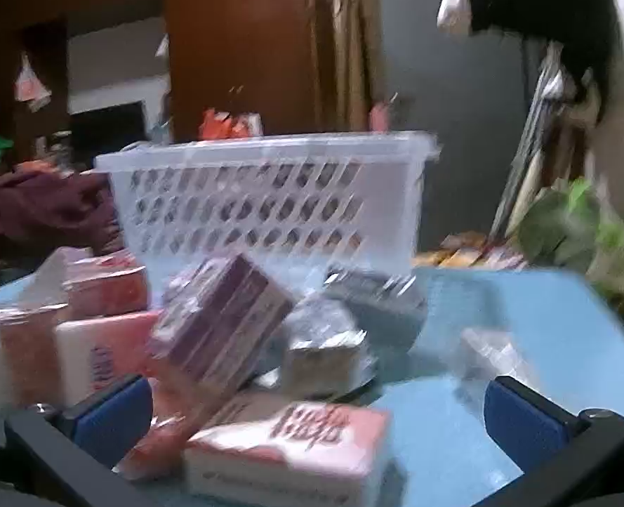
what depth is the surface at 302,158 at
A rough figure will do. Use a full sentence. Looking through the camera, the surface at 302,158 is about 36 cm away.
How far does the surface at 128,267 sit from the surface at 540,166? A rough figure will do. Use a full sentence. The straight-line distance between the surface at 540,166 and the surface at 128,267 is 173 cm.
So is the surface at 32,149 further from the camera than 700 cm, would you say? No.
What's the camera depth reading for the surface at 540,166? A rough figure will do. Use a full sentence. The estimated depth of the surface at 540,166 from the camera is 173 cm.
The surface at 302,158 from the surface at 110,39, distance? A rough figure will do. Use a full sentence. A string stretched from the surface at 302,158 to the surface at 110,39 would measure 332 cm.
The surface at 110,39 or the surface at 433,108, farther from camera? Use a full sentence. Between the surface at 110,39 and the surface at 433,108, the greater distance from the camera belongs to the surface at 110,39.
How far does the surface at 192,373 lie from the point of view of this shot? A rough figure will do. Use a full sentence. The camera is separated from the surface at 192,373 by 21 cm.
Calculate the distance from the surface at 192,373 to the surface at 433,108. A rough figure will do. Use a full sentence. The surface at 192,373 and the surface at 433,108 sit about 265 cm from each other.
